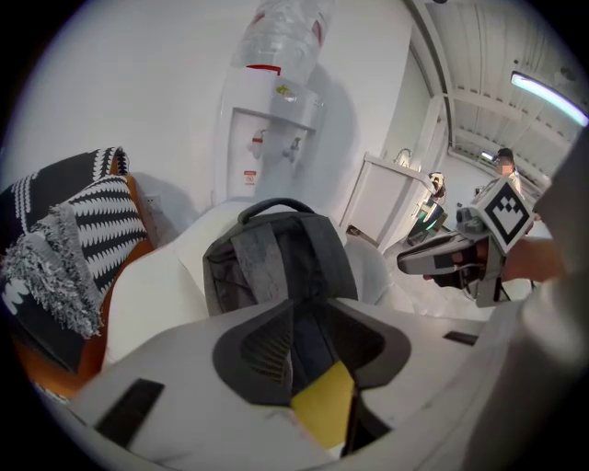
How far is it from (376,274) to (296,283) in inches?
12.34

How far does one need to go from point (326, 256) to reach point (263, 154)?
31.0 cm

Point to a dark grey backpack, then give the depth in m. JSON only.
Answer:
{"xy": [277, 268], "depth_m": 0.202}

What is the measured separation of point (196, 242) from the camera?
237mm

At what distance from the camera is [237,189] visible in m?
0.358

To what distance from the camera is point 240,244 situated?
0.189 m

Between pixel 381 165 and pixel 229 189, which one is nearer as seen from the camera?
pixel 229 189

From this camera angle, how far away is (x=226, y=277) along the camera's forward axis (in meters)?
0.200

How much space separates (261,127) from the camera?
28.4 centimetres

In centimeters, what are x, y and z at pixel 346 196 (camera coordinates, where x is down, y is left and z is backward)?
(-28.8, -36.2, -111.3)

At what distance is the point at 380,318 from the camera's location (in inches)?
2.44

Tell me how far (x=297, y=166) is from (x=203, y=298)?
42.2cm

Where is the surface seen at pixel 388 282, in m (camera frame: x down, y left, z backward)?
(0.198, -0.323, -0.457)

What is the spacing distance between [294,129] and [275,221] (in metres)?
0.278

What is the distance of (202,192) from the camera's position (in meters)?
0.522

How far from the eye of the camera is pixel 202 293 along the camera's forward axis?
220 millimetres

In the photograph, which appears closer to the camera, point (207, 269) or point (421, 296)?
point (207, 269)

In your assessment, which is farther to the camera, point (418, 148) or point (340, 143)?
point (418, 148)
